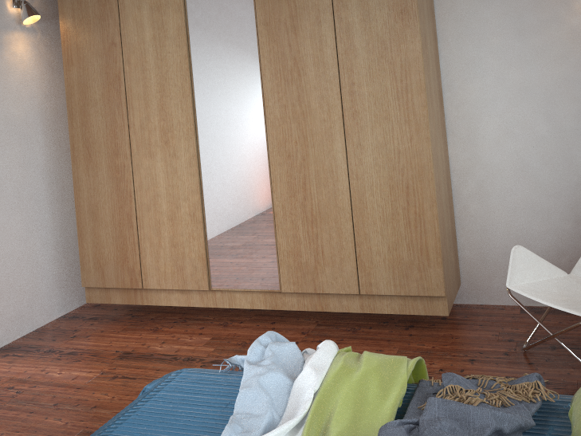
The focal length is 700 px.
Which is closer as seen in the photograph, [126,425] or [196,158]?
[126,425]

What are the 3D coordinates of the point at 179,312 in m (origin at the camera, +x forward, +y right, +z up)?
(4.53, -0.69, -0.57)

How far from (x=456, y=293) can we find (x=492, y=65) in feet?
4.19

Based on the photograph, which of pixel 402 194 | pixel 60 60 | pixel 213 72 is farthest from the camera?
pixel 60 60

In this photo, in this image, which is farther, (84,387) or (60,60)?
(60,60)

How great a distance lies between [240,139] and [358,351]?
125 centimetres

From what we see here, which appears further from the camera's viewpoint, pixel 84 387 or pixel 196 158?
pixel 196 158

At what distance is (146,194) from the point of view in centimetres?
413

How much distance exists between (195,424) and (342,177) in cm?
168

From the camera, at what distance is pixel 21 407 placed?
132 inches

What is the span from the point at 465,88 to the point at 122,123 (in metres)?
2.02

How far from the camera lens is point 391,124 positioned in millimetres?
3548

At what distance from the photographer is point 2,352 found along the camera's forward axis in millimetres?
4079

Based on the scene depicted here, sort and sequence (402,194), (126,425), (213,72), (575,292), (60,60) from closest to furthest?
1. (126,425)
2. (575,292)
3. (402,194)
4. (213,72)
5. (60,60)

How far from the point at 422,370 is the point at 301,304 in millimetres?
1407

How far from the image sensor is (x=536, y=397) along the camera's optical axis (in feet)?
7.23

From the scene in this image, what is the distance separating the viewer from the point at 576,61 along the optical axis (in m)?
3.73

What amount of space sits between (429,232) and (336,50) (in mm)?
1034

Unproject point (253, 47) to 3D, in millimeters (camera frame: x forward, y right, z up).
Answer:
(3733, -204, 928)

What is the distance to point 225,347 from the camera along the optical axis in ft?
12.7

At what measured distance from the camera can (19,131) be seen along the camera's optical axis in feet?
13.8

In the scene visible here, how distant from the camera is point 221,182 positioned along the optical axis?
3.96 metres

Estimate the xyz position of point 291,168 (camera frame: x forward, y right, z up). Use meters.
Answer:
(3.79, 0.00, 0.27)
